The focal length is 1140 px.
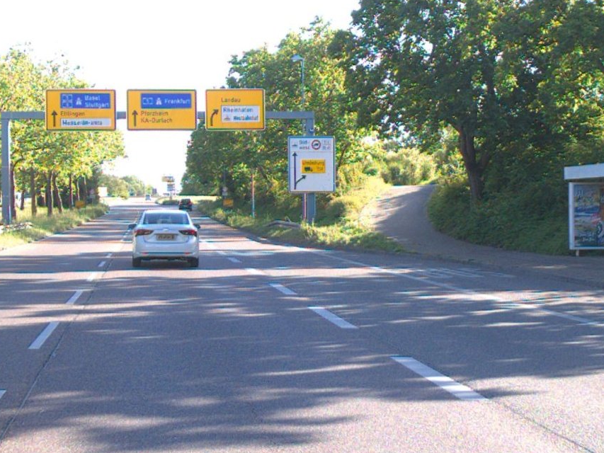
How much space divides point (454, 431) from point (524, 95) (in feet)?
106

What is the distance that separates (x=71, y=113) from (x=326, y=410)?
163 ft

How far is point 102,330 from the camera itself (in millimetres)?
14066

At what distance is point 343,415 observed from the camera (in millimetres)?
8465

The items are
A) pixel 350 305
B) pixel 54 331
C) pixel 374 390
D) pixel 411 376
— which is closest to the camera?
pixel 374 390

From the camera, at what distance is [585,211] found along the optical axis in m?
33.4

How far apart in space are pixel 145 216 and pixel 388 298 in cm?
1165

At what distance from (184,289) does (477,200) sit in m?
23.3

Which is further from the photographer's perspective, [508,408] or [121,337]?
[121,337]

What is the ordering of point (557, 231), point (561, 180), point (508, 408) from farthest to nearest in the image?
point (561, 180), point (557, 231), point (508, 408)

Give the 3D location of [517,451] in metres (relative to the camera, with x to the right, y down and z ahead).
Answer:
(1.35, 1.34, 7.18)

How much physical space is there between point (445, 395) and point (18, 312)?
8.39 meters

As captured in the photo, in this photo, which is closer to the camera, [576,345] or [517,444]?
[517,444]

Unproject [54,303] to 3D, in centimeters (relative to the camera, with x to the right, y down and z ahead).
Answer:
(-385, 114, 1782)

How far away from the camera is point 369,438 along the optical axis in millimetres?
7560

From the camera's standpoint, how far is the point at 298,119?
67018 mm

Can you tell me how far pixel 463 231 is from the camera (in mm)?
43070

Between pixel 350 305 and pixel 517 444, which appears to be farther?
pixel 350 305

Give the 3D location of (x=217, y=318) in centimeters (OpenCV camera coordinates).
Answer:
(-116, 120, 1568)

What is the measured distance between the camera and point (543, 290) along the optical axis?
852 inches

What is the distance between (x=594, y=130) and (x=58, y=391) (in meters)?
31.3

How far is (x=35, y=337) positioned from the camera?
43.0 feet

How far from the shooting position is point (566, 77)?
110ft
